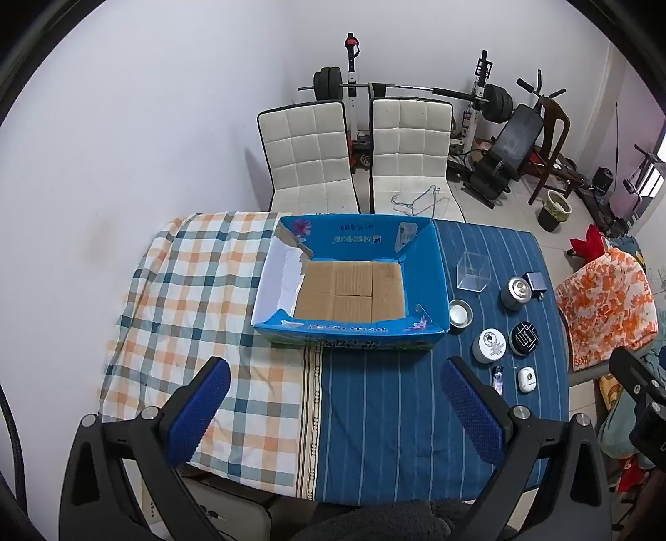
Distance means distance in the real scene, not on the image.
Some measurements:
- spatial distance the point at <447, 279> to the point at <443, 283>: 14.4 centimetres.
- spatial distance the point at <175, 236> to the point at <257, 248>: 30.3 centimetres.
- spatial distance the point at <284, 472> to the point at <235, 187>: 118.2 centimetres.
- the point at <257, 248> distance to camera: 66.7 centimetres.
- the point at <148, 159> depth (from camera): 56.2 centimetres.
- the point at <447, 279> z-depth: 57.2 centimetres.
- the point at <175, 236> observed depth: 68.9 centimetres.
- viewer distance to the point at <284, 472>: 39.6 centimetres.
